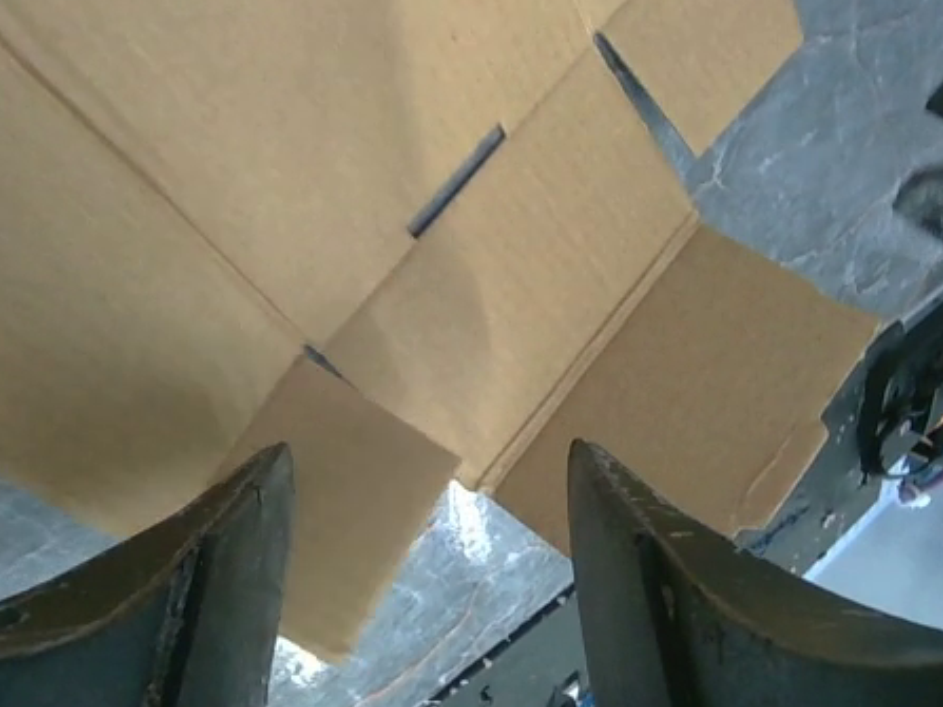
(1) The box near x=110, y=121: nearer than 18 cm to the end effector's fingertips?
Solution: yes
